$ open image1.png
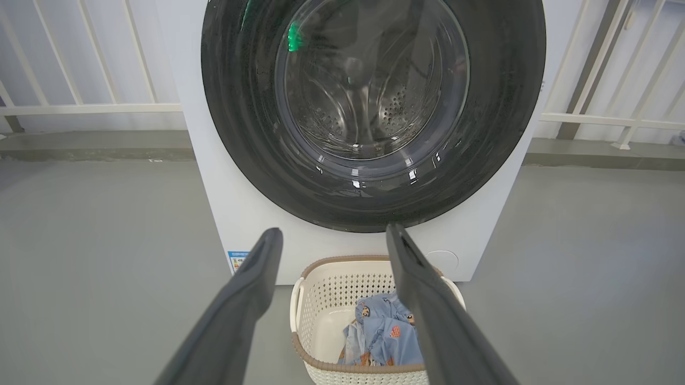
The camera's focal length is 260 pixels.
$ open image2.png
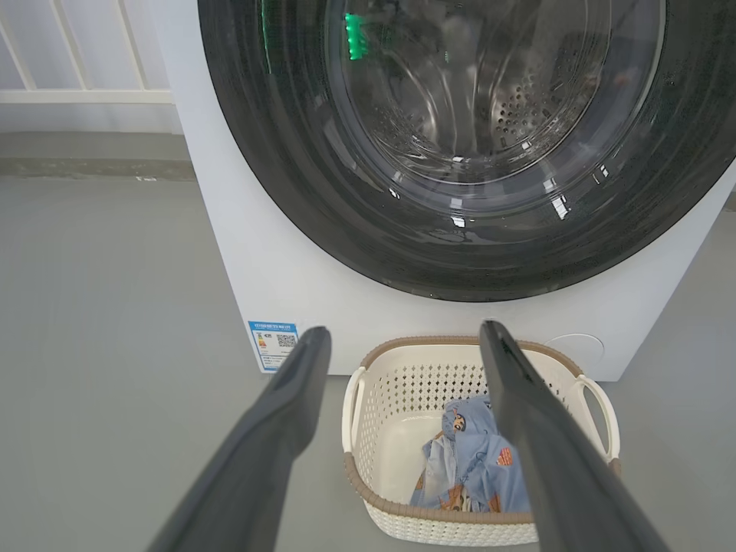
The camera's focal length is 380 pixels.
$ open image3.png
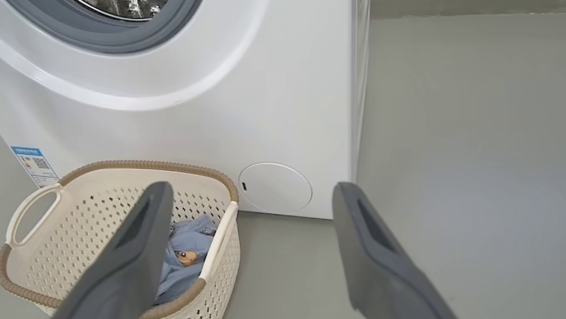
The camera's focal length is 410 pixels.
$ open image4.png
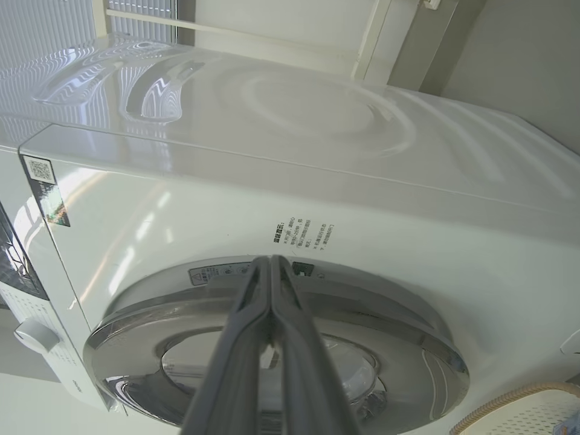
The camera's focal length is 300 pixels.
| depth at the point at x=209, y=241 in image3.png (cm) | 51.1 |
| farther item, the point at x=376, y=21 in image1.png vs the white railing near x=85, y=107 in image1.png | white railing near x=85, y=107 in image1.png |
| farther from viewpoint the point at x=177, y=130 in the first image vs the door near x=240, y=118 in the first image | point at x=177, y=130 in the first image |
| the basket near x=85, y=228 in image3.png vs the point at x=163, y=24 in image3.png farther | basket near x=85, y=228 in image3.png |
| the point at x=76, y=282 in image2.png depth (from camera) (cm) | 84.0 |
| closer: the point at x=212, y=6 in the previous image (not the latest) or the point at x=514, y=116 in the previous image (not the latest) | point at x=212, y=6 in the previous image (not the latest) |
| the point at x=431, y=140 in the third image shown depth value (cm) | 72.4 |
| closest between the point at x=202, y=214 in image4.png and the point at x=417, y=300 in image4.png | point at x=202, y=214 in image4.png |
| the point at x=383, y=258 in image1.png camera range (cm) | 54.9 |
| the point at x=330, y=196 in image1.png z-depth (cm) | 45.9 |
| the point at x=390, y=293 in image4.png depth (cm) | 22.3 |
